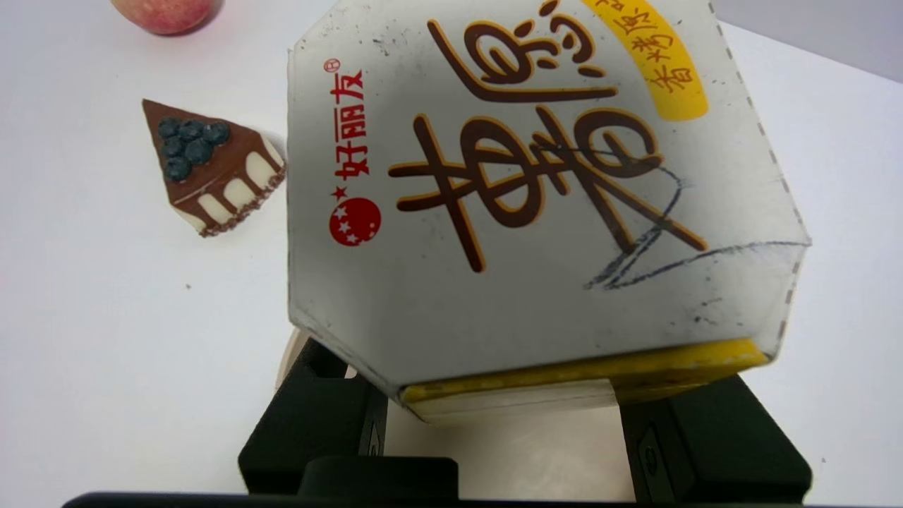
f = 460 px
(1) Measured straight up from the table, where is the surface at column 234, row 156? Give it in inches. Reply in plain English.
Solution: It's 1.8 in up.
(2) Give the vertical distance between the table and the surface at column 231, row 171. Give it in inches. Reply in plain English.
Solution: It's 1.7 in up.
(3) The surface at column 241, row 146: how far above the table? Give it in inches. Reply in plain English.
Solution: It's 1.8 in up.
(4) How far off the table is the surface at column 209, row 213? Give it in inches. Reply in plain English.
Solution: It's 1.0 in up.
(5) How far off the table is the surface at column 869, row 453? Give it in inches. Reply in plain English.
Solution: It's 0.0 in up.
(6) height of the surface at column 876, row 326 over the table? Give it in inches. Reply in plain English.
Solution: It's 0.0 in up.
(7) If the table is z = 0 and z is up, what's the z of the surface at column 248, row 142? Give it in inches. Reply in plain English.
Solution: Its height is 1.8 in.
